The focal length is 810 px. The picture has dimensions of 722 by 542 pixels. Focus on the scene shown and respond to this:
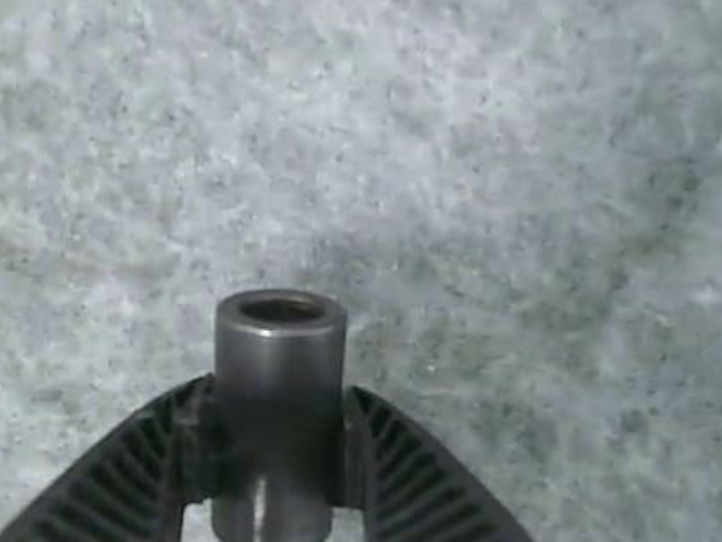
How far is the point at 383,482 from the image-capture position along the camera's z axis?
0.107m

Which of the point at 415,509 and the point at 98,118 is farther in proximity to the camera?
the point at 98,118

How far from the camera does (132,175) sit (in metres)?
0.143

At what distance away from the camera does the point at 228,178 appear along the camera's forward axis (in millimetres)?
145

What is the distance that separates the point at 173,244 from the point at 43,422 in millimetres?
40

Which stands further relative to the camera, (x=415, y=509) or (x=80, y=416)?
(x=80, y=416)

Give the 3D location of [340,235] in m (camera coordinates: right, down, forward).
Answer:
(-0.004, -0.006, 0.146)

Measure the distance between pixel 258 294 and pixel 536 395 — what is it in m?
0.056

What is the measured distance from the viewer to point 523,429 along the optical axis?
14.9 cm

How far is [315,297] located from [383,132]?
3.8cm

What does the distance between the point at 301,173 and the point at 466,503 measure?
0.225 feet

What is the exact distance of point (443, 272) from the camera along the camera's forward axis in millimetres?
148

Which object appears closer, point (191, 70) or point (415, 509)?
point (415, 509)

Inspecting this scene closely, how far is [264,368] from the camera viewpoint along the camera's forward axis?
0.114 m

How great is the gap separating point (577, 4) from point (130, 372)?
10.5 centimetres

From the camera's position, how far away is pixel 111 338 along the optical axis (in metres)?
0.143

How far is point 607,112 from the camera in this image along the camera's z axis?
0.493 ft

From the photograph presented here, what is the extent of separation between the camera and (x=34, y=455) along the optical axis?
0.142m

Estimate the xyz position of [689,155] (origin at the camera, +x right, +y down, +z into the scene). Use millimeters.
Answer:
(59, -21, 151)

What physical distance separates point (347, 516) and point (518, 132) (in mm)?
76

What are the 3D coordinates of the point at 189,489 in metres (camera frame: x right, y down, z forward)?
(-0.024, 0.031, 0.112)
